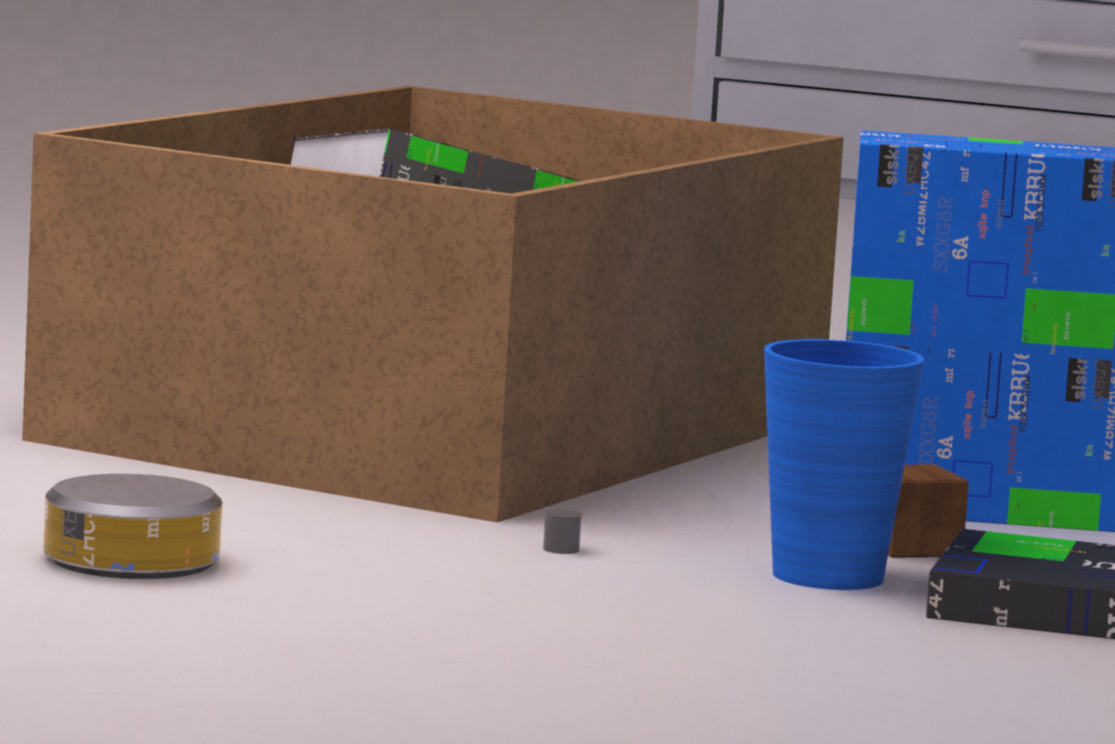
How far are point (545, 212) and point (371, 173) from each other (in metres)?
0.215

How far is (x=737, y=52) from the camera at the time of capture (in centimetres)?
350.7

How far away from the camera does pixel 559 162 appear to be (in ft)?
8.352

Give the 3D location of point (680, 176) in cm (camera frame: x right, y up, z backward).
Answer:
(6.8, 10.7, -227.5)

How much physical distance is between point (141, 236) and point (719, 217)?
0.330 m

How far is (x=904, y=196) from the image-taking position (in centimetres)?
218.6

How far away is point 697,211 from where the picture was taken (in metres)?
2.299

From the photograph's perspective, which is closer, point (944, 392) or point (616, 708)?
point (616, 708)

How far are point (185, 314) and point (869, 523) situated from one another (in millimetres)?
412

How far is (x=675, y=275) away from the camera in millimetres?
2286

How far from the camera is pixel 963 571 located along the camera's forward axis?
197.9 cm

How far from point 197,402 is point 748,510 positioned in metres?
0.300

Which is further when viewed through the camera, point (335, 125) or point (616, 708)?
point (335, 125)

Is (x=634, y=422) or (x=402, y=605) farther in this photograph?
(x=634, y=422)

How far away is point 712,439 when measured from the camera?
2355 millimetres

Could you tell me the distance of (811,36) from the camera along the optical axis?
3.482 meters

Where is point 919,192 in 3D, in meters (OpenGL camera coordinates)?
(0.191, 0.094, -2.185)
